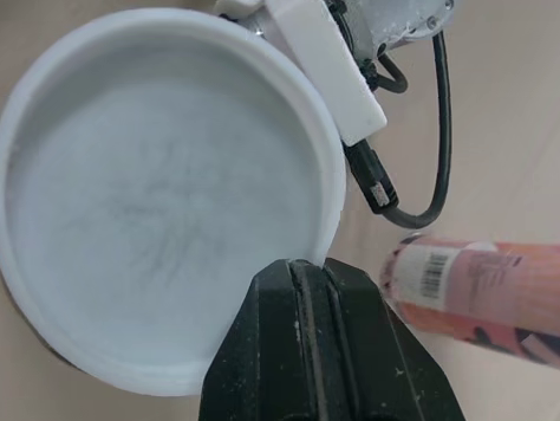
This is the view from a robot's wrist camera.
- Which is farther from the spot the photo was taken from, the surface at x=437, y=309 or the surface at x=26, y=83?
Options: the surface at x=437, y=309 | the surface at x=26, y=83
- the surface at x=437, y=309
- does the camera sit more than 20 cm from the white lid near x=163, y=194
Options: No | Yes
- No
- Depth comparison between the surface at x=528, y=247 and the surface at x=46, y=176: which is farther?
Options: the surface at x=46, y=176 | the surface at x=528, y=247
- the surface at x=528, y=247
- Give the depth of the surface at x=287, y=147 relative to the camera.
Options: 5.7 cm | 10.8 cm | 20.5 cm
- 10.8 cm
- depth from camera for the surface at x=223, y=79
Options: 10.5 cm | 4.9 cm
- 10.5 cm
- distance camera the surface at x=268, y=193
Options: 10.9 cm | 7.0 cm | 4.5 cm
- 10.9 cm
